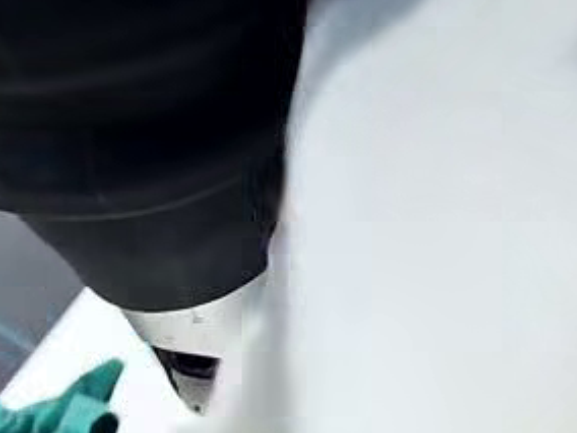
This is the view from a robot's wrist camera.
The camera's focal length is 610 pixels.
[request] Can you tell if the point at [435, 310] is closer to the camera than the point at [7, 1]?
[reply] Yes.
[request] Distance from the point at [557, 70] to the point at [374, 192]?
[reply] 1 inch.
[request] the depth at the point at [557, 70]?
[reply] 3 inches.
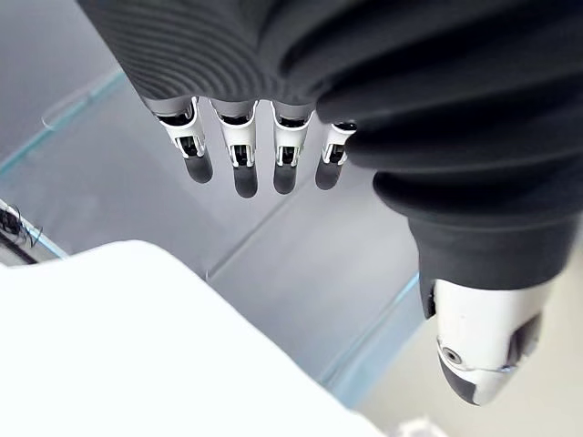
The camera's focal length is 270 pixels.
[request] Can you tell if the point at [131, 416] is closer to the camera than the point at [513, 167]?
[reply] No.
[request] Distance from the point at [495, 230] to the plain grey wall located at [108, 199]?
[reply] 34 inches.
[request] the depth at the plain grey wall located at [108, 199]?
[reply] 29 inches.
